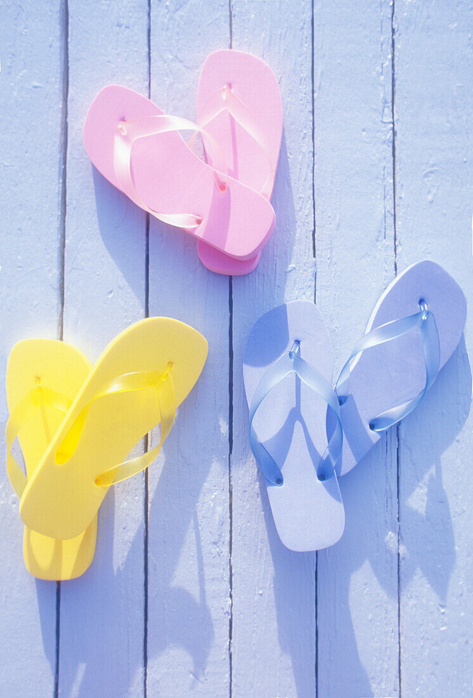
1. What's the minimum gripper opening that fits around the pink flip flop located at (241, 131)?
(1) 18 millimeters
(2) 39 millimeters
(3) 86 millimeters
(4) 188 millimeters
3
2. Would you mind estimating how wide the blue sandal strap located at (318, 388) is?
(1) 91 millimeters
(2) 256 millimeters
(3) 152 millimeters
1
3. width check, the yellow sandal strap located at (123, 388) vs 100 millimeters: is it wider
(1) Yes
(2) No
2
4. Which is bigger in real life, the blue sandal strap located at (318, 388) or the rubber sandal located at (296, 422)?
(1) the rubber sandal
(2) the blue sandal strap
1
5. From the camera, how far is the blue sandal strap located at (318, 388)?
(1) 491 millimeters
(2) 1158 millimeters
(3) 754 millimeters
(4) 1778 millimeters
3
